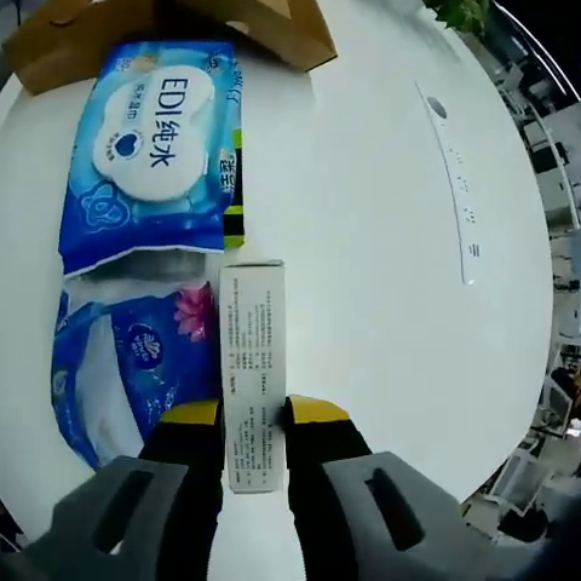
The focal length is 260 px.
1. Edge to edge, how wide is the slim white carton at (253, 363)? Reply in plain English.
About 2.8 cm.
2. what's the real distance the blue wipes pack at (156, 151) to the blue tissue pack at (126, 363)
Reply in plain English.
Just about 11.6 cm.
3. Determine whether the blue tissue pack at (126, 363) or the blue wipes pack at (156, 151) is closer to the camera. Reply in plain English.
The blue tissue pack sits closer.
